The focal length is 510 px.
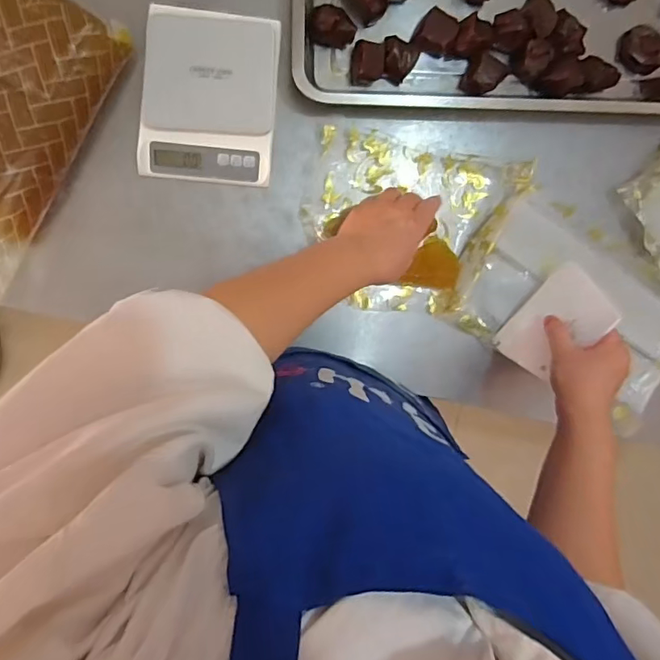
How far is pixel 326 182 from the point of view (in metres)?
0.58

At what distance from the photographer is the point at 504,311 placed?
639 millimetres

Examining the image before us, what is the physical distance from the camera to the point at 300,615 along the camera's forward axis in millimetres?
192

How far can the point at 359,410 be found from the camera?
14.13 inches

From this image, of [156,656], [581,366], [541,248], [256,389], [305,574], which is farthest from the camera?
[541,248]

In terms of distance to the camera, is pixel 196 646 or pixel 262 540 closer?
pixel 196 646

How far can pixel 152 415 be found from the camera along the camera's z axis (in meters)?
0.24

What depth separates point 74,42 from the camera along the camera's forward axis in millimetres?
461

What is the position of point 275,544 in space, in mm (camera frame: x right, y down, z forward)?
(-22, 80, 211)

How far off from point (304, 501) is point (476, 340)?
17.64 inches

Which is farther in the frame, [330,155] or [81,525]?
[330,155]

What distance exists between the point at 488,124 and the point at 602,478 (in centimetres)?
40.3

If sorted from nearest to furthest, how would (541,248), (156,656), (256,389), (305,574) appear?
1. (156,656)
2. (305,574)
3. (256,389)
4. (541,248)

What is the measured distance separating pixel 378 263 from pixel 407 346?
15.8 cm

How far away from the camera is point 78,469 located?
200 mm

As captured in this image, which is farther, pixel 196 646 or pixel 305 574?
pixel 305 574

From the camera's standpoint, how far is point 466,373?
2.137 feet

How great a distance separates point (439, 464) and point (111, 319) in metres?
0.20

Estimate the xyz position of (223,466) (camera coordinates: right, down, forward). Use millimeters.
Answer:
(-60, 74, 298)

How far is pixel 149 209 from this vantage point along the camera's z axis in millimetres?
565

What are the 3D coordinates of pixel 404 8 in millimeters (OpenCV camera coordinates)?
(91, -395, 569)

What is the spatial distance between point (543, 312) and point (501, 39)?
1.066ft

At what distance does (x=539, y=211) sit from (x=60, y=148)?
550mm
